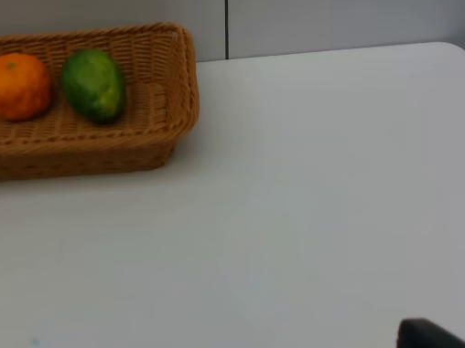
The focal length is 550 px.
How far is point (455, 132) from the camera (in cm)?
54.1
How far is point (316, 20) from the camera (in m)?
0.633
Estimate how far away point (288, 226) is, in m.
0.474
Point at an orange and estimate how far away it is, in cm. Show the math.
Position in the image: (14, 86)
Edge pixels: (15, 53), (15, 120)
Span in pixels = 120 - 53 = 67 px
True span ≈ 7.0 cm
Distance = focal length * true span / span in pixels = 550 * 7.0 / 67 = 57.5 cm
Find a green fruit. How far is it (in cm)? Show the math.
Position in the image: (93, 81)
Edge pixels: (94, 49), (94, 121)
Span in pixels = 121 - 49 = 72 px
True span ≈ 7.6 cm
Distance = focal length * true span / span in pixels = 550 * 7.6 / 72 = 58.1 cm
